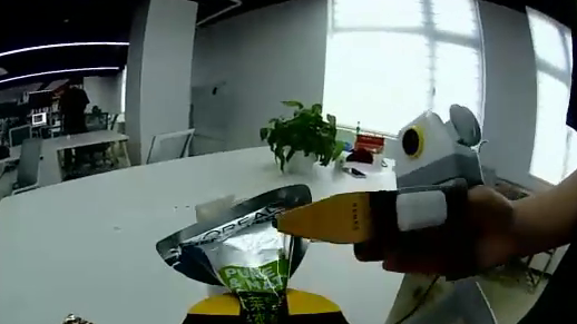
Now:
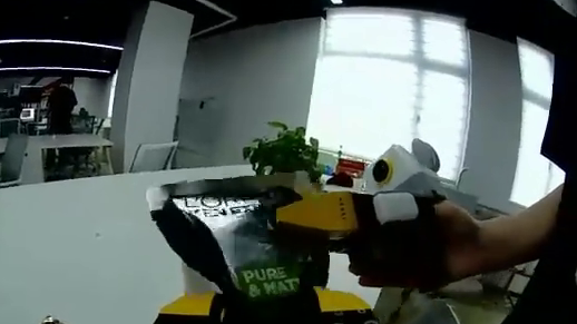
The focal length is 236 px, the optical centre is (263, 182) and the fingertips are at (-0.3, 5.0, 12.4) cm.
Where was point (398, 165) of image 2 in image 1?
[429, 137]
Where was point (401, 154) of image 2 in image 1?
[433, 123]
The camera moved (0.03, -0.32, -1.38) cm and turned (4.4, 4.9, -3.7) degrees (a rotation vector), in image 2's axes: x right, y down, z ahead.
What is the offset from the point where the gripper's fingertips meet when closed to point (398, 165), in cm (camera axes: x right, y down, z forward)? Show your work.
Match in image 1: (429, 137)
Lens distortion: too large to triangulate
Depth by eye ≈ 19.9 cm
Right of the camera ≈ 12.9 cm
Down from the camera ≈ -1.7 cm
From the fingertips = (right, down, depth) − fingertips = (12.9, -1.7, 19.9) − (-0.3, 5.0, 12.4) = (13.2, -6.7, 7.5) cm
Would closing now pinch that exact spot? no
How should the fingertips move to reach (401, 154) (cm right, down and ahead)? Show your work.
Match in image 1: (433, 123)
Lens distortion: too large to triangulate
Depth by eye ≈ 19.8 cm
Right of the camera ≈ 13.3 cm
Down from the camera ≈ -2.8 cm
From the fingertips = (right, down, depth) − fingertips = (13.3, -2.8, 19.8) − (-0.3, 5.0, 12.4) = (13.6, -7.8, 7.4) cm
Would closing now pinch that exact spot? no
